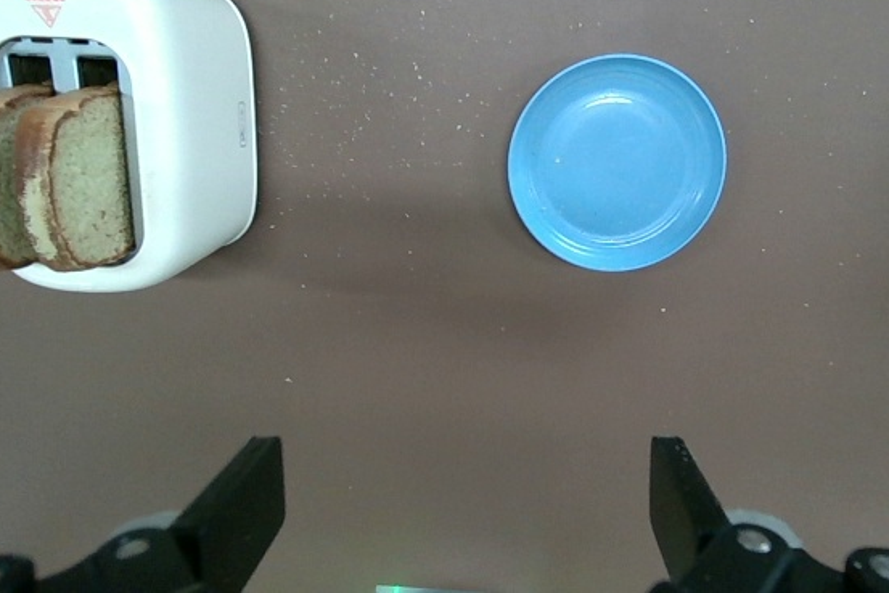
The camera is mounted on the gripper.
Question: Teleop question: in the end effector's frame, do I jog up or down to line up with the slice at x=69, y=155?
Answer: up

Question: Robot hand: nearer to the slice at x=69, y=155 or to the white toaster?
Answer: slice

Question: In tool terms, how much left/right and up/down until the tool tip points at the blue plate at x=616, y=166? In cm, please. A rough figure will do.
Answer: right by 11, up by 7

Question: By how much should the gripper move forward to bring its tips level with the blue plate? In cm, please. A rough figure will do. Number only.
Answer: 42

